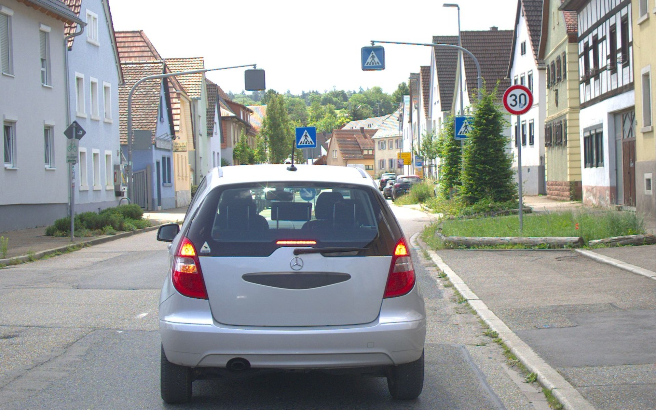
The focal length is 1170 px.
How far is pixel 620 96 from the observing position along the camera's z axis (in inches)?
1402

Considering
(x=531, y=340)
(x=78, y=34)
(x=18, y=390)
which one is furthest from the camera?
(x=78, y=34)

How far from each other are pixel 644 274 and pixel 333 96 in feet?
84.7

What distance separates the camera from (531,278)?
16.3 m

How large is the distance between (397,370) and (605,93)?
3284cm

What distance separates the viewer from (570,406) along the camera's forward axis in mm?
7705

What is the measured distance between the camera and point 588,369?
891 centimetres

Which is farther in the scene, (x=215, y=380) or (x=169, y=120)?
(x=169, y=120)

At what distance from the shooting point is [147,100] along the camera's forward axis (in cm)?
5338

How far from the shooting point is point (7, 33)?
31.5 metres

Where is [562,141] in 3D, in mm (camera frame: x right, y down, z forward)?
(10276, -2570, 50903)

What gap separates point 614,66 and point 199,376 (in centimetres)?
3144

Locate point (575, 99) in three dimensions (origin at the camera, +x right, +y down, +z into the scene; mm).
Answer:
(9935, -4004, 46559)

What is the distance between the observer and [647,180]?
104 feet

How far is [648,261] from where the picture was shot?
17.3m

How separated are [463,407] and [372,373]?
0.64m

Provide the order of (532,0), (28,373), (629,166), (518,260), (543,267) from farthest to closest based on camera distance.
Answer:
1. (532,0)
2. (629,166)
3. (518,260)
4. (543,267)
5. (28,373)

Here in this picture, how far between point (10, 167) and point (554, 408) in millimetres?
25815

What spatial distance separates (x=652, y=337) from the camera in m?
10.3

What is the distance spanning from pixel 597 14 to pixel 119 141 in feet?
59.2

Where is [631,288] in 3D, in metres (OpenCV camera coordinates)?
(3.76, 1.07, 14.42)

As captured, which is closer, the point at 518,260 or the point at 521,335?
the point at 521,335

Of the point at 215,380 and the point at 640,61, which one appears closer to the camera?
the point at 215,380
